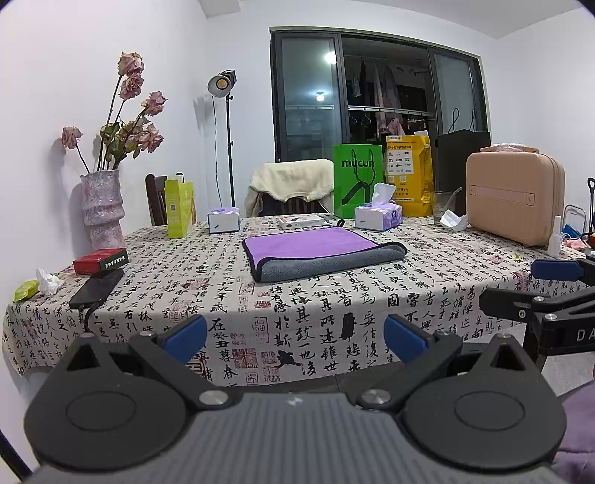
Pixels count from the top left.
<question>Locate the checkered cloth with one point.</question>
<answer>not in the image</answer>
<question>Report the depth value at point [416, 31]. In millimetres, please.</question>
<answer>1975</answer>
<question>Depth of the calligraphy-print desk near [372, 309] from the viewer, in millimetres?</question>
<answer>365</answer>
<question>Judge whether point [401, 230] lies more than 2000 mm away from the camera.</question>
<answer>no</answer>
